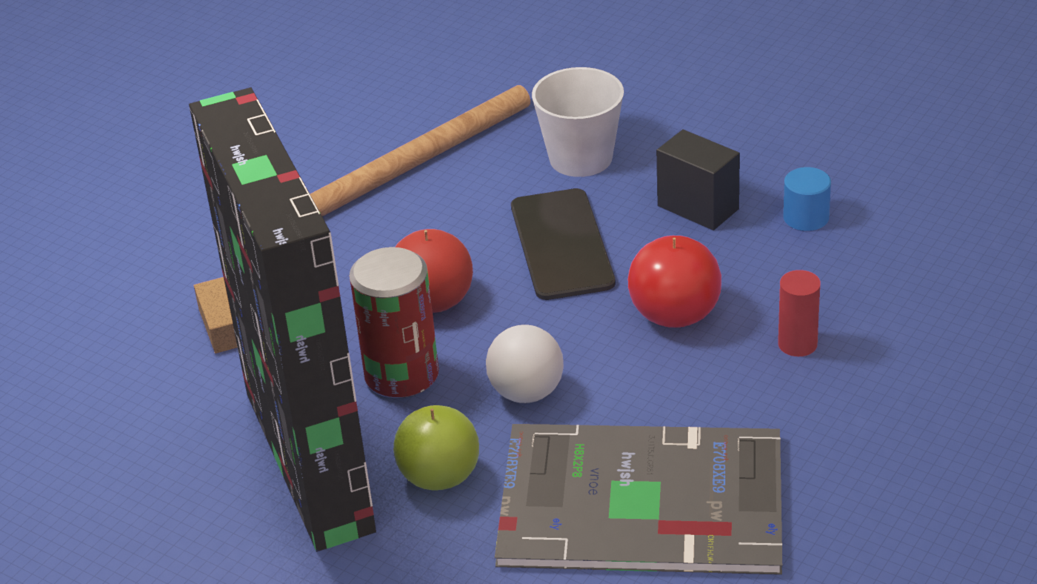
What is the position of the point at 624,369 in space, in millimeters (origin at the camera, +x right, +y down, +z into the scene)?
(93, 68, 1722)

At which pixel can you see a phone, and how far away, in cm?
(562, 244), 185.1 cm

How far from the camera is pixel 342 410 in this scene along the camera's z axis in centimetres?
149.5

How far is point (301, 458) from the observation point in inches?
59.39

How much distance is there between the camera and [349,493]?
1.550 metres

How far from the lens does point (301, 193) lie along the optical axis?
1.428m

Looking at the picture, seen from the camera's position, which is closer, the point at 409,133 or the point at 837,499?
the point at 837,499

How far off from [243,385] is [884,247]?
23.81 inches

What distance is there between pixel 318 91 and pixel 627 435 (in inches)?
25.08

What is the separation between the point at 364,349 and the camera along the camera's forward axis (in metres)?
1.686

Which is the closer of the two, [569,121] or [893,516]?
[893,516]

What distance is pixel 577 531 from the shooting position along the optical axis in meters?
1.561

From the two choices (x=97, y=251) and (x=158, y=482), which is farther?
(x=97, y=251)

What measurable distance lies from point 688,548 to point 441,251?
0.379m

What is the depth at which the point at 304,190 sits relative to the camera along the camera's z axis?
1.431 metres

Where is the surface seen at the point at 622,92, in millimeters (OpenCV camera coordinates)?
(102, -195, 1915)

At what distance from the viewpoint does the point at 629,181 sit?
6.345ft

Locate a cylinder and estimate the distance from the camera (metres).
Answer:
(798, 313), 1.690 metres

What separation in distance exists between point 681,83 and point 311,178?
40.4 cm
